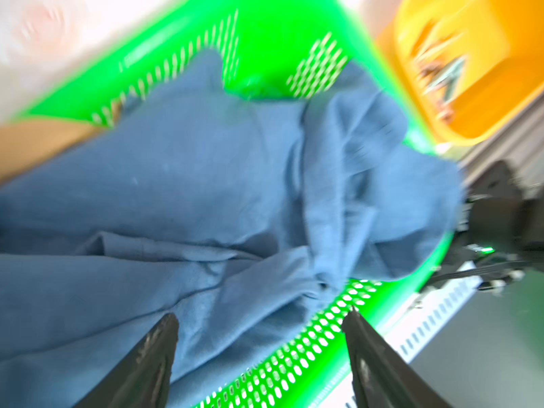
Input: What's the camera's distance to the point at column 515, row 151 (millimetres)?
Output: 351mm
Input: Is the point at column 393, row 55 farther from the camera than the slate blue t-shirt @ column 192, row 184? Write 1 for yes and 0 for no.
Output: 1
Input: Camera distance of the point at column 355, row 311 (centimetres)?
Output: 9.3cm
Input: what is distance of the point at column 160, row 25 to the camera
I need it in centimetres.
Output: 14.3cm
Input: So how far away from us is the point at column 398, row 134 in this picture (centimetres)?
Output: 16.7cm
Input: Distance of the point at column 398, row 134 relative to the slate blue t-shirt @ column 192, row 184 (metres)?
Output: 0.147m
